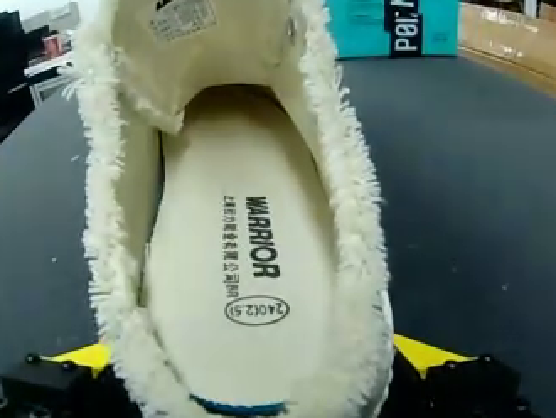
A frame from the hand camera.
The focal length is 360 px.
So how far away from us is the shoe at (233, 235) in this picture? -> Roughly 0.113 metres.
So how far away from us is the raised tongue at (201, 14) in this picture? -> Roughly 0.118 metres.
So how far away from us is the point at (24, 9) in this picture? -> Roughly 2.275 metres.
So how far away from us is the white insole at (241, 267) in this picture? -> Roughly 0.101 metres.
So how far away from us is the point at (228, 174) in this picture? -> Roughly 0.135 metres.
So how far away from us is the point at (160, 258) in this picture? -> Roughly 0.100 metres.
